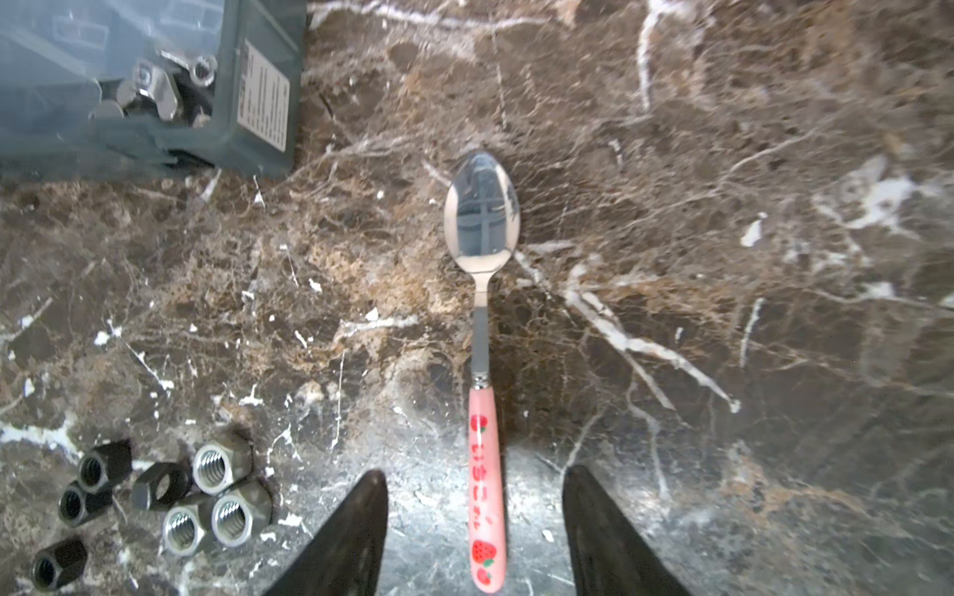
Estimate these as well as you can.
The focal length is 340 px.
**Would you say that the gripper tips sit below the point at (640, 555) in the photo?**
No.

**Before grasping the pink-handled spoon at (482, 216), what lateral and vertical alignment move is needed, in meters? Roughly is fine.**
0.00 meters to the right, then 0.05 meters up.

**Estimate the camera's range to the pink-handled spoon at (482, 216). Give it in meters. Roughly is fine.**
About 0.14 meters.

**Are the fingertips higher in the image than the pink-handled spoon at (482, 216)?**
No.

